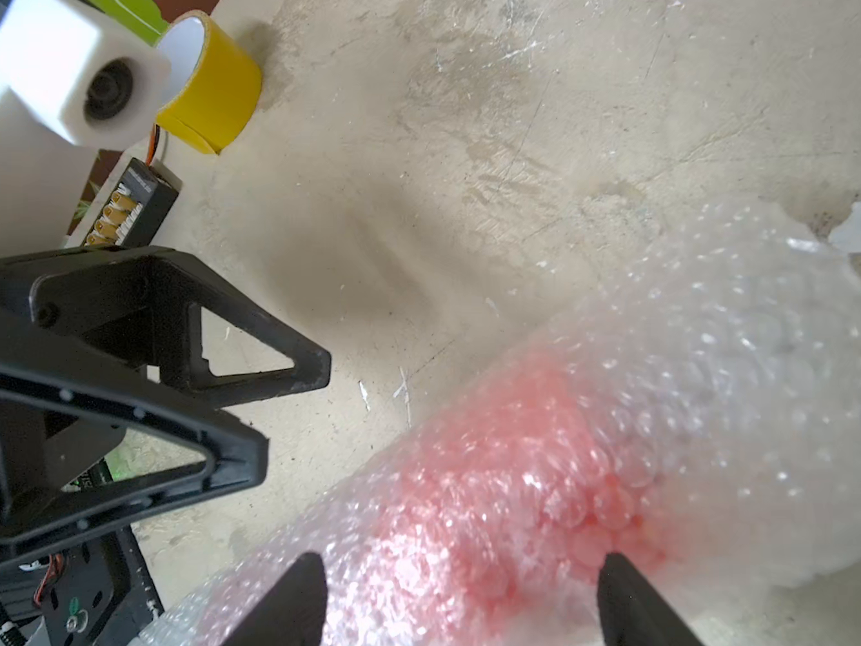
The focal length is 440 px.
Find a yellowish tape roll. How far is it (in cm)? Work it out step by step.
Pixel: (213, 88)
Edge pixels: (161, 125), (237, 46)
Span in pixels = sqrt((237 - 161)^2 + (125 - 46)^2) = 110 px
Real span: about 8.5 cm
Depth = focal length * real span / span in pixels = 440 * 8.5 / 110 = 34.0 cm
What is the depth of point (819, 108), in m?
0.186
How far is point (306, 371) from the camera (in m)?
0.183
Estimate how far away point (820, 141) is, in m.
0.183
